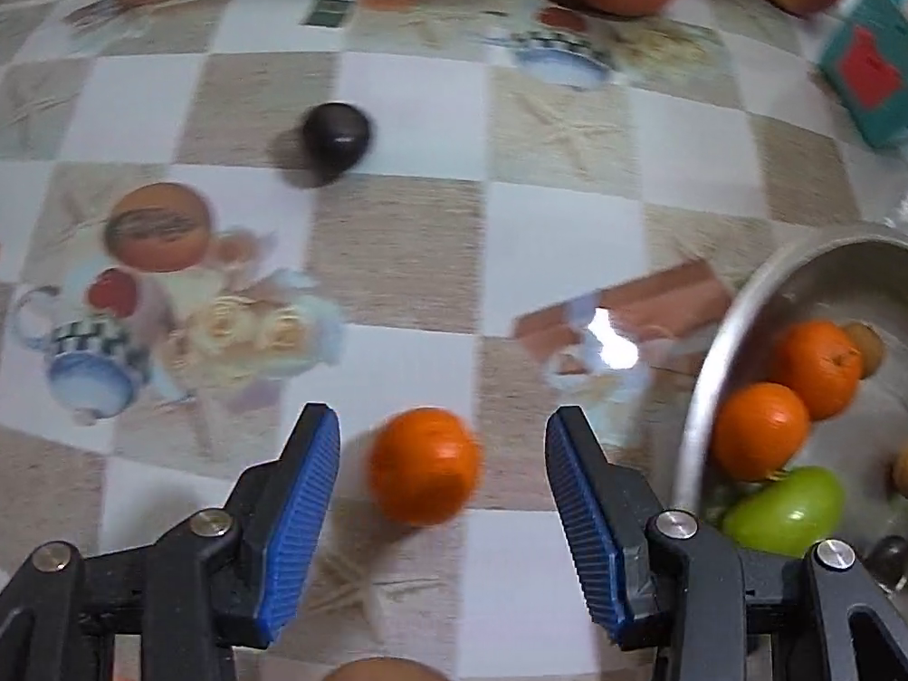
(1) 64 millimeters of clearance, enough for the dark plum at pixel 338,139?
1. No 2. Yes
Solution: 2. Yes
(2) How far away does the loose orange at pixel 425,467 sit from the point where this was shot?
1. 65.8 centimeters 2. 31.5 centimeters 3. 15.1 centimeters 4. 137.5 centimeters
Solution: 3. 15.1 centimeters
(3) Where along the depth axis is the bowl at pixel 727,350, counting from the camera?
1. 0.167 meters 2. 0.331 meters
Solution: 1. 0.167 meters
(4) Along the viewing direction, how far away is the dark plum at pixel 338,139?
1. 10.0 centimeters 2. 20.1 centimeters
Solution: 2. 20.1 centimeters
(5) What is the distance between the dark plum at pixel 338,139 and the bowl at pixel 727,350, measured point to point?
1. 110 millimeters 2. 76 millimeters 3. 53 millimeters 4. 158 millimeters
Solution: 4. 158 millimeters
